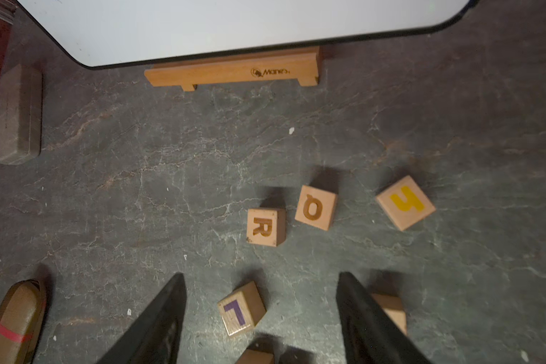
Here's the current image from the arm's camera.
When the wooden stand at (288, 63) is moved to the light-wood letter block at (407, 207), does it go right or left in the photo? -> right
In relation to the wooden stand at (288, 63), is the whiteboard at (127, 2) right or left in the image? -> left
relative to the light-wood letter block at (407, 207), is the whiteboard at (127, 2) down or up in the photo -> up
